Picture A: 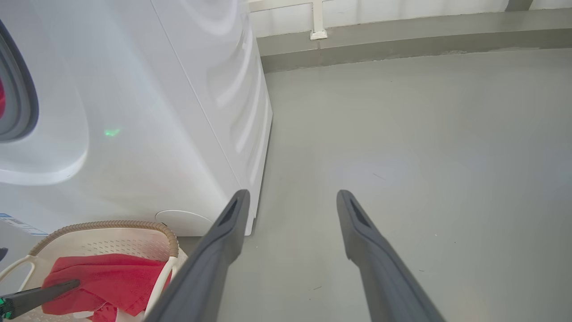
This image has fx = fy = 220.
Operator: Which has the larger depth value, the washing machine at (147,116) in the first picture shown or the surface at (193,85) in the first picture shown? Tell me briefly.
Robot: The surface at (193,85) in the first picture shown lies farther out.
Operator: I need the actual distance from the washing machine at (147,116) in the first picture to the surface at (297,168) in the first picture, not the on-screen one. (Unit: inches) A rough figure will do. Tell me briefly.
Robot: The distance is about 14 in.
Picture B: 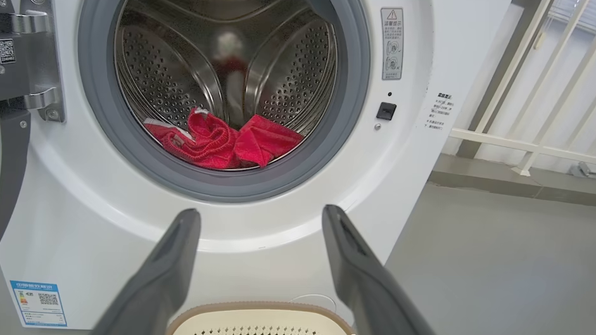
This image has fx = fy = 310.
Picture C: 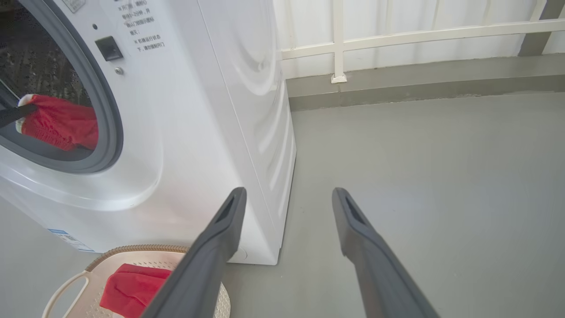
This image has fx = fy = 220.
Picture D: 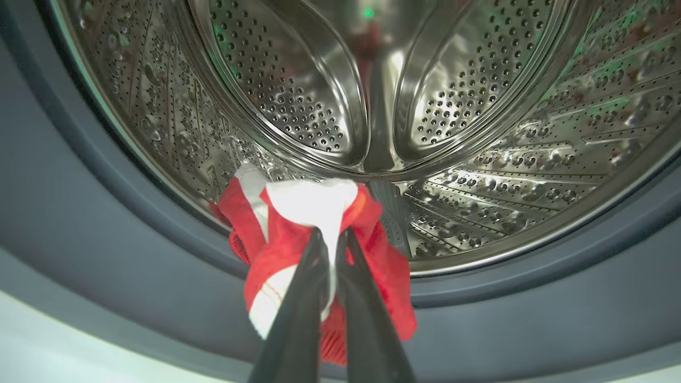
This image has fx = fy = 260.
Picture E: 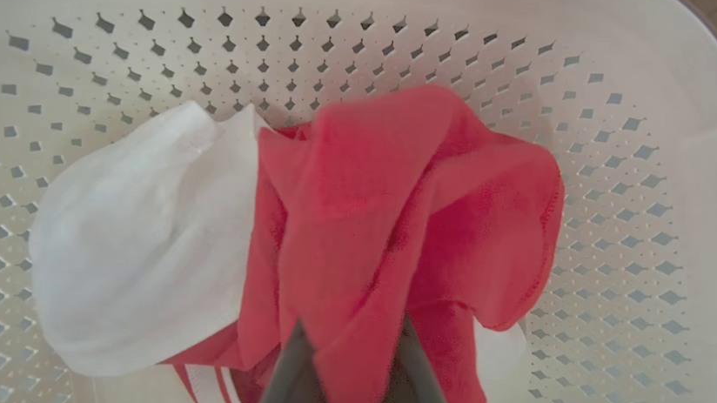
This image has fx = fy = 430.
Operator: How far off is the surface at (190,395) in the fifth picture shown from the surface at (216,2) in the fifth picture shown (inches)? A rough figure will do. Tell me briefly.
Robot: Around 7 in, point to point.
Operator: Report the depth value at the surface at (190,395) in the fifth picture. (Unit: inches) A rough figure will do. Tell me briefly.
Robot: Estimated at 8 in.
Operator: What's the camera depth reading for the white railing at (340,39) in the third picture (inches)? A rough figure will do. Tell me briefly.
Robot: 32 in or so.
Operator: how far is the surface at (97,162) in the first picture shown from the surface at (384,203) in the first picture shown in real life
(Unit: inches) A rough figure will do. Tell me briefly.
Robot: Looks like 18 in.
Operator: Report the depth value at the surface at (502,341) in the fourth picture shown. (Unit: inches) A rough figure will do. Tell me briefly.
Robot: 6 in from the camera.
